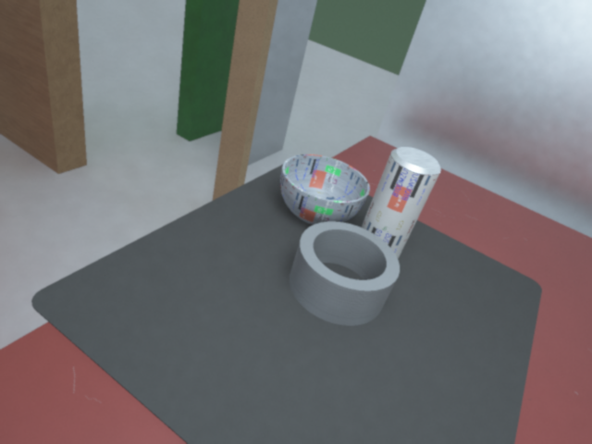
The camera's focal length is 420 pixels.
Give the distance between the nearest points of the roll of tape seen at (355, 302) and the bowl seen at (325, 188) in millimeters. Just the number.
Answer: 29
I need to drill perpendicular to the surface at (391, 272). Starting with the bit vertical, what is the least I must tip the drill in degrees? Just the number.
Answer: 0
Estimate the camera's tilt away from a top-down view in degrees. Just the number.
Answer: 55
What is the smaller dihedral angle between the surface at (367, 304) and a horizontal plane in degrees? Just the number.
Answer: 90
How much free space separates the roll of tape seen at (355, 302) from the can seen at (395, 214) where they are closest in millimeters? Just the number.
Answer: 6
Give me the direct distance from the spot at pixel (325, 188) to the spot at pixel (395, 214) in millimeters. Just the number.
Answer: 158
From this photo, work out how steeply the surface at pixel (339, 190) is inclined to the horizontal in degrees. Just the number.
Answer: 60
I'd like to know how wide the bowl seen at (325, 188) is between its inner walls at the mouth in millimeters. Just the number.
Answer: 106
